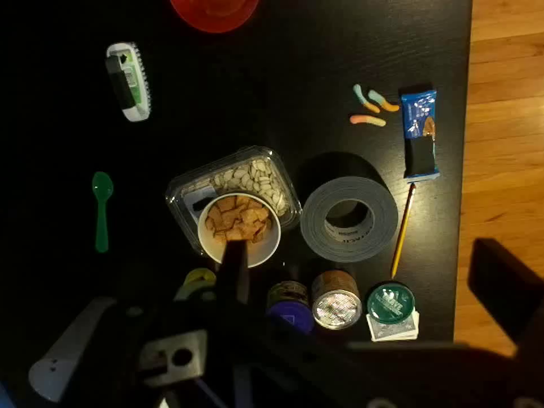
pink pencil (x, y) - No pink pencil in this image.
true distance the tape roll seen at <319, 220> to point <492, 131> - 111.4 centimetres.
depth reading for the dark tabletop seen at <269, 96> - 61.7 centimetres.
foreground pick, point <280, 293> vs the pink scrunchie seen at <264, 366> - Can't see any pink scrunchie.
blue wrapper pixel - <419, 117>
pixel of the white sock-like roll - Can't see any white sock-like roll.
